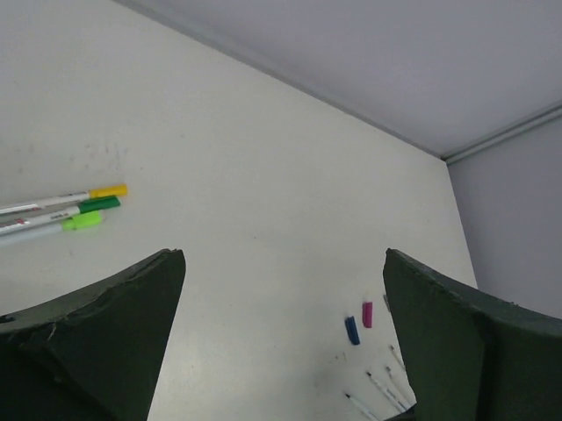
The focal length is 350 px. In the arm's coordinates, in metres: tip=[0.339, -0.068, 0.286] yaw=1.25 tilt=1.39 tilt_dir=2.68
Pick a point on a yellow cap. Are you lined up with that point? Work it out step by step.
Yellow cap: at (116, 190)
Where the gripper would land if lowered vertically: (123, 326)
Error right in the picture ≈ -0.039 m
Error up in the picture ≈ 0.136 m
Picture right, in the arm's axes = (cos(yaw), sin(yaw)) = (cos(1.25), sin(1.25)) = (0.315, 0.949)
Picture up, in the arm's axes = (-sin(yaw), cos(yaw)) = (-0.949, 0.315)
Move = error right · picture right + error up · picture up = -0.039 · (0.315, 0.949) + 0.136 · (-0.949, 0.315) = (-0.141, 0.006) m
Target = tip + move = (0.339, -0.068) + (-0.141, 0.006) = (0.198, -0.062) m
Distance to move = √((-0.141)² + 0.006²) = 0.141 m
Lined up (within 0.02 m)? 0.141 ≥ 0.02, so no
